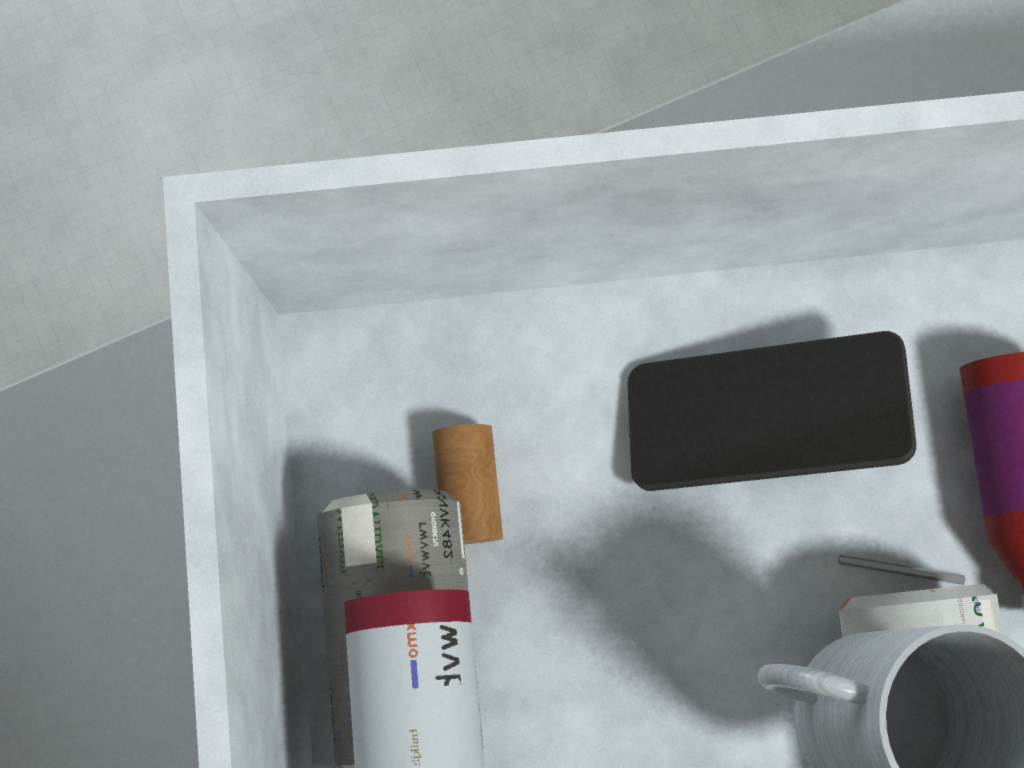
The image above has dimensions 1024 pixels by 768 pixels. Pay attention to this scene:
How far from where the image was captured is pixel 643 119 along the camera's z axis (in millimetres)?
848

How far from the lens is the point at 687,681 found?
78.6 centimetres

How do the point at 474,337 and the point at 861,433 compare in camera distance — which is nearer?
the point at 861,433

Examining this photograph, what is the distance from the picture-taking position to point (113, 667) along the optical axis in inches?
31.19

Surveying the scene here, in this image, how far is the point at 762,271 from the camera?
828 millimetres

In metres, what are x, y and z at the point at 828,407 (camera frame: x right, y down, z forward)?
(0.171, 0.013, 0.763)

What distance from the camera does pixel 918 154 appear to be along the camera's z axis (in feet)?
2.130

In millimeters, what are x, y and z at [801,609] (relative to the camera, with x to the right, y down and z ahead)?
(163, 127, 793)

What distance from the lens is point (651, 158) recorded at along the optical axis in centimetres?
61.6

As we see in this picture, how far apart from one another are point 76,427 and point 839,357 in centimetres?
43.6

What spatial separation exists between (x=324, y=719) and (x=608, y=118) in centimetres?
100.6

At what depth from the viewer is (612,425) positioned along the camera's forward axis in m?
0.812

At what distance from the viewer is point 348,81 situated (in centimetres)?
164.3

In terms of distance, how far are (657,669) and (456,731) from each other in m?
0.183

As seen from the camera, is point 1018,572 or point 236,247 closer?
point 236,247

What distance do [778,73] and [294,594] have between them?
0.421m

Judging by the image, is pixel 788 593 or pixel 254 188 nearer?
pixel 254 188
